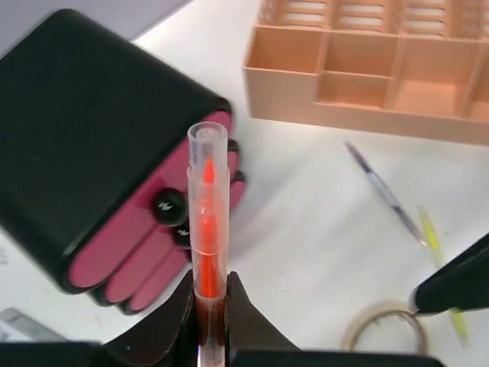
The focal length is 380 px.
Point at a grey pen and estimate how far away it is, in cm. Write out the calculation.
Pixel: (375, 180)
Edges: (346, 142), (426, 245)
Apparent size = sqrt((426 - 346)**2 + (245 - 142)**2) = 130 px
True size ~ 15.2 cm
Distance from the camera = focal length * true size / apparent size = 380 * 15.2 / 130 = 44.4 cm
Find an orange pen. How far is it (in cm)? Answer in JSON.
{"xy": [208, 170], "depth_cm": 9.5}
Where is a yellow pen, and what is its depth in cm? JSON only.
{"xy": [428, 228], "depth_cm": 41.1}
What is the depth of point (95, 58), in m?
0.31
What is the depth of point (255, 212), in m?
0.44
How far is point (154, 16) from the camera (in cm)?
56.2
